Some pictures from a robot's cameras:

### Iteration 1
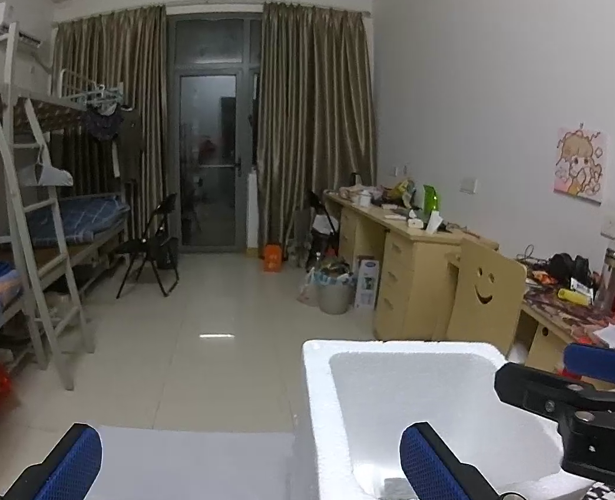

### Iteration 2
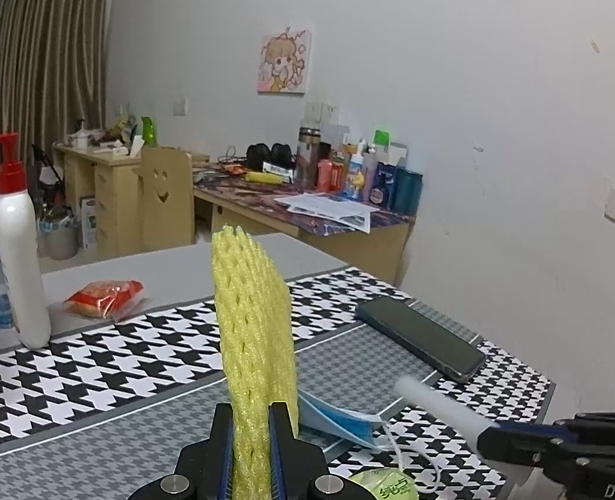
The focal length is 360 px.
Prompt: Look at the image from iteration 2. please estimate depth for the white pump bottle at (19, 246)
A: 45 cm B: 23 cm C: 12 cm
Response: B

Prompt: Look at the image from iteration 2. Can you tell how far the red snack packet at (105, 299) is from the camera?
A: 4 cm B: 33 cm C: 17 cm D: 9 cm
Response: B

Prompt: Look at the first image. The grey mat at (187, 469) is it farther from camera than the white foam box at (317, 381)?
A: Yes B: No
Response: A

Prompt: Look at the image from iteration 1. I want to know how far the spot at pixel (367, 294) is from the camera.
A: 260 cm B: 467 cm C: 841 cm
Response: A

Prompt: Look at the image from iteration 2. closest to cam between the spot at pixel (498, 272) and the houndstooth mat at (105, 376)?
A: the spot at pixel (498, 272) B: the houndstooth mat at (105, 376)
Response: B

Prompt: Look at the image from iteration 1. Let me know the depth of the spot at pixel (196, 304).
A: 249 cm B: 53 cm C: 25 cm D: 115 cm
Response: A

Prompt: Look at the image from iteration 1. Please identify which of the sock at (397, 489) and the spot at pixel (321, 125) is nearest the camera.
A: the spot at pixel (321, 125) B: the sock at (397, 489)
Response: B

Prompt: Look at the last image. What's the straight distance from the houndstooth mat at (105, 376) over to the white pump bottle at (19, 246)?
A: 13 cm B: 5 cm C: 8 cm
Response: A

